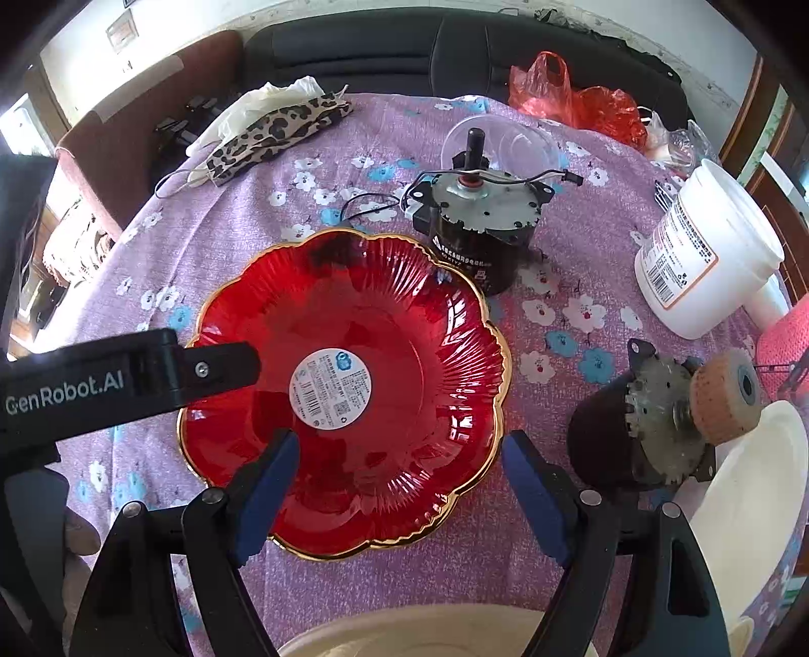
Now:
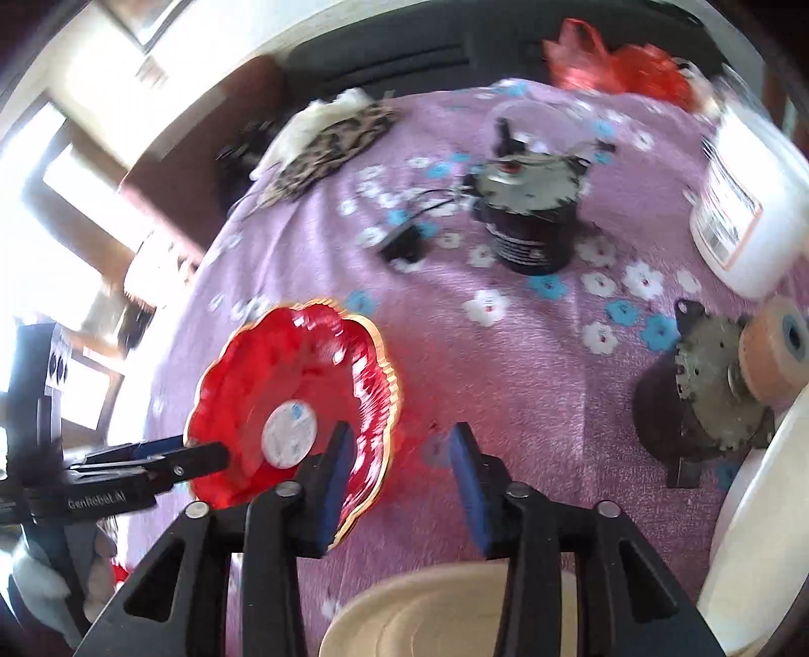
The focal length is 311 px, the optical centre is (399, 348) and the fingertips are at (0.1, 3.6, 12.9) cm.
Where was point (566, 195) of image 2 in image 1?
[526, 219]
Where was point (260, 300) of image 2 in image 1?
[172, 290]
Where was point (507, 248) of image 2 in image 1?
[452, 265]
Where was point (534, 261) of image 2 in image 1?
[478, 281]
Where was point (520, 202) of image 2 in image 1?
[474, 219]
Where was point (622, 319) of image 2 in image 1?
[560, 350]
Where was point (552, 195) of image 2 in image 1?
[510, 217]
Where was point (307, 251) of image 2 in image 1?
[229, 241]
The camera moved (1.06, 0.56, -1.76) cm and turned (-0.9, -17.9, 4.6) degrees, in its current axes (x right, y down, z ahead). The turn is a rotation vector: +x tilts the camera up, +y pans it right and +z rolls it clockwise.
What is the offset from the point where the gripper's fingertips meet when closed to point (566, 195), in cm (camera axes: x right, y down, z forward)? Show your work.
Same point in image 1: (526, 219)
Lens distortion: too large to triangulate
Depth ~ 12.5 cm
Right of the camera ~ 8.3 cm
Down from the camera ~ -7.6 cm
From the fingertips = (right, down, depth) - fingertips = (8.3, -7.6, 12.5) - (0.1, 3.6, 12.9) = (8.2, -11.2, -0.4) cm
If I closed now, would that point be between the fingertips? no
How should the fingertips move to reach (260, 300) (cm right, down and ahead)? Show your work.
Same point in image 1: (172, 290)
Lens distortion: too large to triangulate
Depth ~ 25.2 cm
Right of the camera ~ -12.2 cm
Down from the camera ~ -4.2 cm
From the fingertips = (right, down, depth) - fingertips = (-12.2, -4.2, 25.2) - (0.1, 3.6, 12.9) = (-12.3, -7.8, 12.3) cm
If I closed now, would that point be between the fingertips? no
